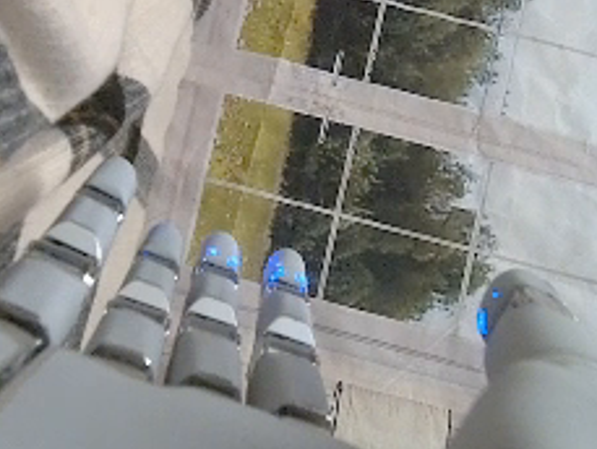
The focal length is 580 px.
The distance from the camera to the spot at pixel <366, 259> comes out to 540 mm.
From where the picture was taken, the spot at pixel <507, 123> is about 560 mm away.
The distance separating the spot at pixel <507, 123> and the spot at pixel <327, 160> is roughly 172 mm.
